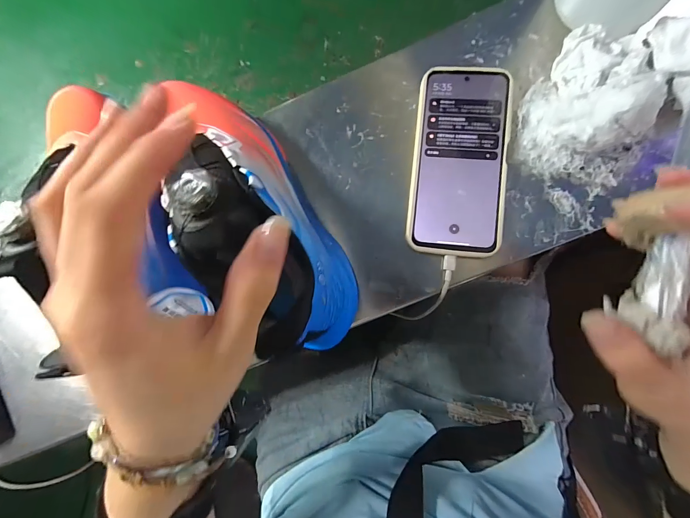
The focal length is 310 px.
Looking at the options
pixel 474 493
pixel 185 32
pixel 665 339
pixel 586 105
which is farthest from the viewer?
pixel 185 32

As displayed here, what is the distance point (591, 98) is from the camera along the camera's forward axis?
0.247 meters

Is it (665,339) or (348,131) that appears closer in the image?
(665,339)

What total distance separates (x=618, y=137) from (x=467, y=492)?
0.329 metres

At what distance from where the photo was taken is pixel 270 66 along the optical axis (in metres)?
0.357

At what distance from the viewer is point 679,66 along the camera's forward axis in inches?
9.83

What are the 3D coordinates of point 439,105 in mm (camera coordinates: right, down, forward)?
(87, -142, 286)

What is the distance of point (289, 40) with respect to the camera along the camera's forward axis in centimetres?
35.7

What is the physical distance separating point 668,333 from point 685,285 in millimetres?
28

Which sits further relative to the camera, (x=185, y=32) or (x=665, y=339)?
(x=185, y=32)

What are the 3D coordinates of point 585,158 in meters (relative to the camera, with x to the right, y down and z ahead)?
(0.212, -0.089, 0.273)

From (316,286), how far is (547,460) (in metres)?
0.335

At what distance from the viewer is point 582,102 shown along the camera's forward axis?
0.250m

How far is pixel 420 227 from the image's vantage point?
28.1cm

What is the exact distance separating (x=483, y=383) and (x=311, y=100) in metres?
0.358

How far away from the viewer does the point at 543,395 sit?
0.355m

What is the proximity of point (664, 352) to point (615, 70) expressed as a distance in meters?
0.233

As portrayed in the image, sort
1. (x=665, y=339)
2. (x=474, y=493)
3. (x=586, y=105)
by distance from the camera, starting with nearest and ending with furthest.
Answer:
1. (x=665, y=339)
2. (x=586, y=105)
3. (x=474, y=493)

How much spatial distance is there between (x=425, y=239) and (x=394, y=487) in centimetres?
22.6

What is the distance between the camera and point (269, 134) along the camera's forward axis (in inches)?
11.61

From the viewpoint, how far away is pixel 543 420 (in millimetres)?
347

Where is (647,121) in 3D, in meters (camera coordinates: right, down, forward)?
(0.234, -0.106, 0.238)

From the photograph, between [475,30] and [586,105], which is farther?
[475,30]
